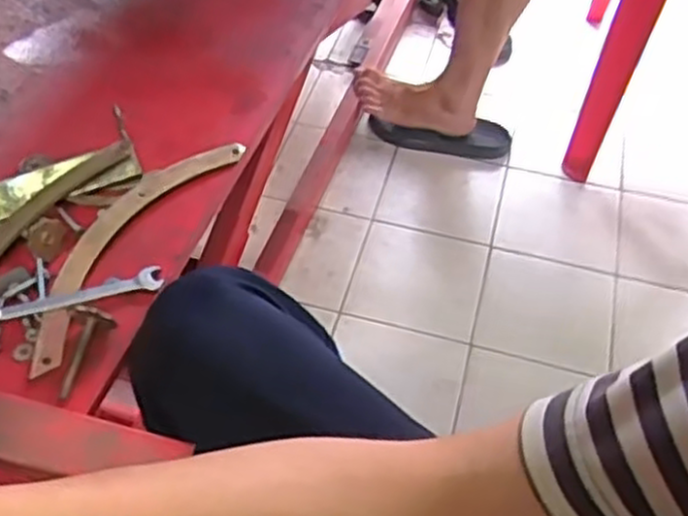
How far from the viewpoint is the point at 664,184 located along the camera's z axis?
2154 mm

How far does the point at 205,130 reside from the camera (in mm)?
692

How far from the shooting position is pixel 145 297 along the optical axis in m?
0.563

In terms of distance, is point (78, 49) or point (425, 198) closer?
point (78, 49)

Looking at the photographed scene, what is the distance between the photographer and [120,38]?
79.7 centimetres

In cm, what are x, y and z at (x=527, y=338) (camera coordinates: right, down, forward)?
(28.0, 12.2, 117.7)

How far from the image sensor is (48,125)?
2.310 feet

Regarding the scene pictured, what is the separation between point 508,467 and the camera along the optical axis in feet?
1.045

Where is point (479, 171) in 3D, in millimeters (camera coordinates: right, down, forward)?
(250, -160, 1415)

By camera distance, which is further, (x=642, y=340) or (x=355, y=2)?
(x=355, y=2)

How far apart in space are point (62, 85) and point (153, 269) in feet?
0.903

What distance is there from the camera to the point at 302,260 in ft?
4.129

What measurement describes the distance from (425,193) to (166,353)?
3.034 ft

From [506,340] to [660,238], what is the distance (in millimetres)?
382

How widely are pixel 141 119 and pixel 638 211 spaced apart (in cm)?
97.4

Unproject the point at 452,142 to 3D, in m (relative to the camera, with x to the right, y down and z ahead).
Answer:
(0.204, -0.218, 1.443)

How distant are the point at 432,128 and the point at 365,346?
0.507 meters

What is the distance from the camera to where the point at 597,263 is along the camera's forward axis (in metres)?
1.272

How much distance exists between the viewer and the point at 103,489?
258 millimetres

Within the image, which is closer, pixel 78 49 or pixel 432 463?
pixel 432 463

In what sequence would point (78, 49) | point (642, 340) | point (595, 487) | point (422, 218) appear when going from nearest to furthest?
point (595, 487), point (78, 49), point (642, 340), point (422, 218)

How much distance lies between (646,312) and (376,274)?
16.80 inches

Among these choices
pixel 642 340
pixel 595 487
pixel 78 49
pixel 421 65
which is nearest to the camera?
pixel 595 487
